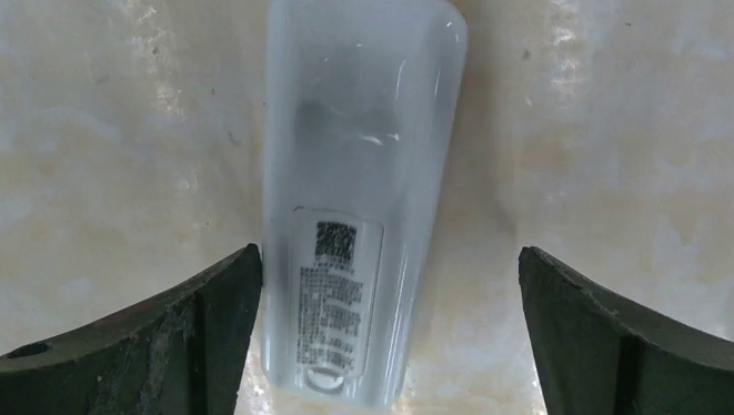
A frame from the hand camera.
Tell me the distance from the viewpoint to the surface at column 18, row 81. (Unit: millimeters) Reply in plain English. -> The depth of the surface at column 18, row 81 is 139 mm.
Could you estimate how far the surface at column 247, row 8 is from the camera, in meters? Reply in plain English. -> The surface at column 247, row 8 appears at a camera distance of 0.126 m.
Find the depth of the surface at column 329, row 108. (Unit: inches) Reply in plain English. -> The surface at column 329, row 108 lies at roughly 5.1 in from the camera.
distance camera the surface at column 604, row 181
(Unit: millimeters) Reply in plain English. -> The z-distance from the camera to the surface at column 604, row 181 is 142 mm.
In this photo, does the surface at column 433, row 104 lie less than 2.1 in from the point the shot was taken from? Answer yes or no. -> no
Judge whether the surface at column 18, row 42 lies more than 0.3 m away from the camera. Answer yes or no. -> no
